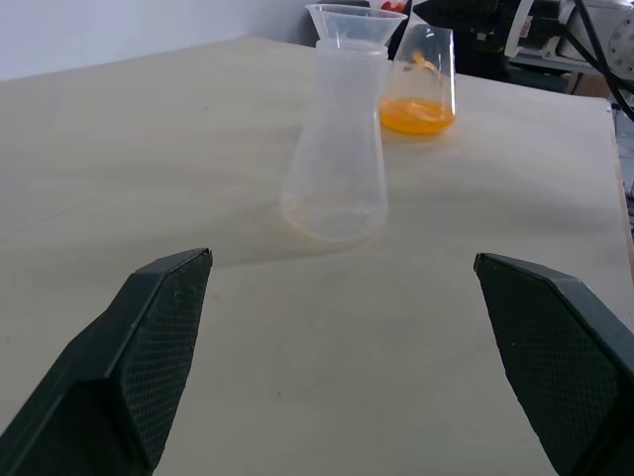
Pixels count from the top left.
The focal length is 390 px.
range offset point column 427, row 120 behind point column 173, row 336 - 360 millimetres
